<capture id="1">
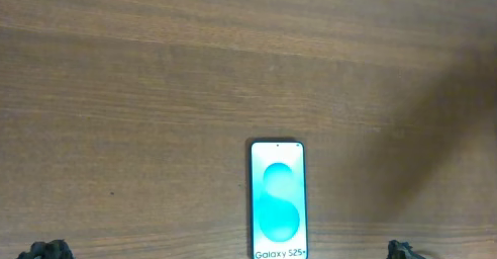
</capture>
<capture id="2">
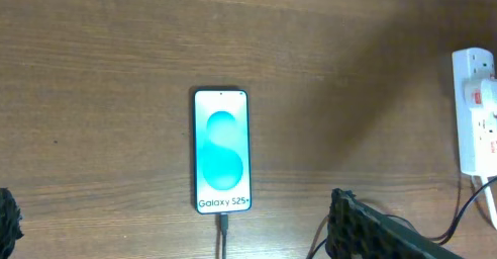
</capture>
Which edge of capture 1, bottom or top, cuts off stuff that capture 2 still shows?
bottom

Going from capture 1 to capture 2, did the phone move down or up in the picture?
up

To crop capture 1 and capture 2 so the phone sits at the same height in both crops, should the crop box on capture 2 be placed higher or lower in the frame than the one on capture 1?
higher

